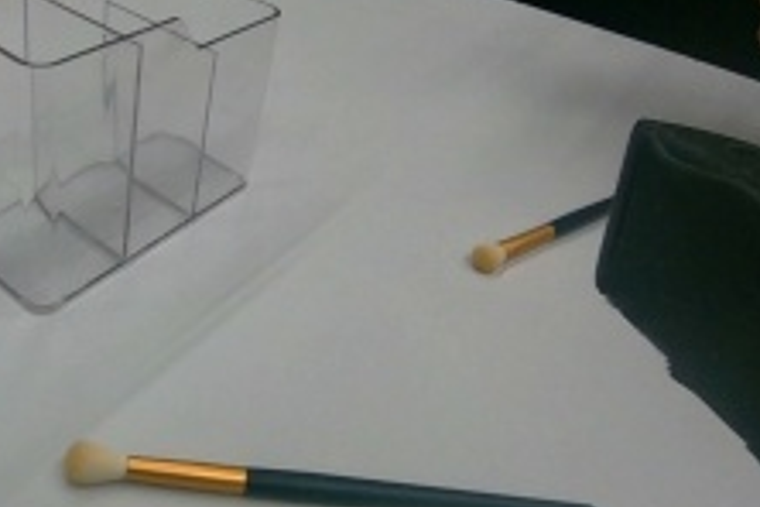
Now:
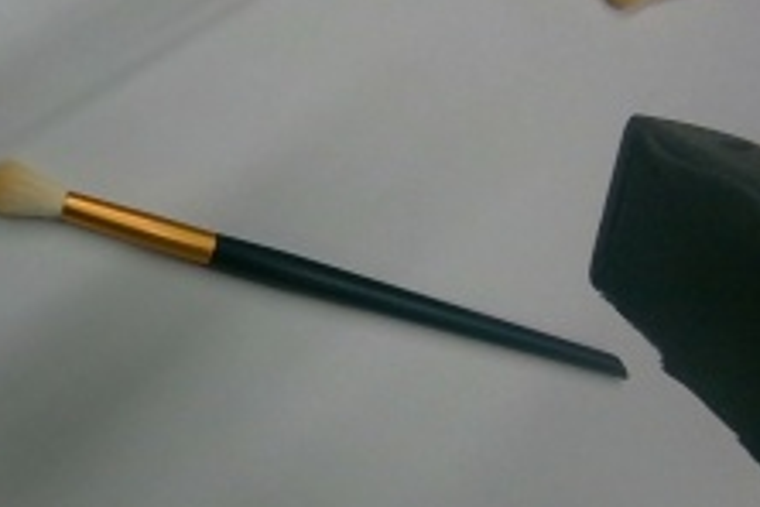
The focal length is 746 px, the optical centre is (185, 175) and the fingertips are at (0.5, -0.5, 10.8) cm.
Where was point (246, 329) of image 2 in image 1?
out of view
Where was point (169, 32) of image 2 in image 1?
[177, 343]
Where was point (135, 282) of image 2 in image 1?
out of view
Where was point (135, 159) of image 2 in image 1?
[172, 429]
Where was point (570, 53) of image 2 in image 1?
[464, 306]
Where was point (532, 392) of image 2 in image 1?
out of view
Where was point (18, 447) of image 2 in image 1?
out of view
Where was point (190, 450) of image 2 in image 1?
out of view
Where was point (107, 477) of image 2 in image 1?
out of view
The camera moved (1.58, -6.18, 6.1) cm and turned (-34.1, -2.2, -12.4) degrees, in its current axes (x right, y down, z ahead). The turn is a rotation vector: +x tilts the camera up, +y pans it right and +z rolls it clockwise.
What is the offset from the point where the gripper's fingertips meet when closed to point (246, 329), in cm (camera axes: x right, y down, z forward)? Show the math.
Same point in image 1: out of view, so can't triangulate
Depth ~ 17.1 cm
Right of the camera = (x - centre x) * depth / focal length = (246 - 185) * 17.1 / 746 = 1.4 cm
Down from the camera = (y - centre y) * depth / focal length = (329 - 175) * 17.1 / 746 = 3.5 cm
From the fingertips = (right, down, depth) - fingertips = (1.4, 3.5, 17.1) - (0.5, -0.5, 10.8) = (0.9, 4.0, 6.3) cm
If I closed now, would that point be between the fingertips? no
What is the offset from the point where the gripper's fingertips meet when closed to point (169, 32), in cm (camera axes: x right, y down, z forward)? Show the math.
Same point in image 1: (177, 343)
Lens distortion: small
Corrected for the turn = (177, 343) rotated by (34.1, 2.2, 12.4) degrees = (220, -117)
Shift in y = -117 - 32 = -149 px
Pixels from centre = -117 - 175 = -292 px
Depth = (focal length * move down - pixels from centre * move ahead) / shift = (746 * (-6.18) - (-292) * 6.1) / (-149) = (-4610.28 - (-1781.2)) / (-149) = -2829.08 / (-149) = 19.0 cm
Right of the camera = (x - centre x) * depth / focal length = (169 - 185) * 19.0 / 746 = -0.4 cm
Down from the camera = (y - centre y) * depth / focal length = (32 - 175) * 19.0 / 746 = -3.6 cm
From the fingertips = (right, down, depth) - fingertips = (-0.4, -3.6, 19.0) - (0.5, -0.5, 10.8) = (-0.9, -3.1, 8.2) cm
If I closed now, would that point be between the fingertips? no
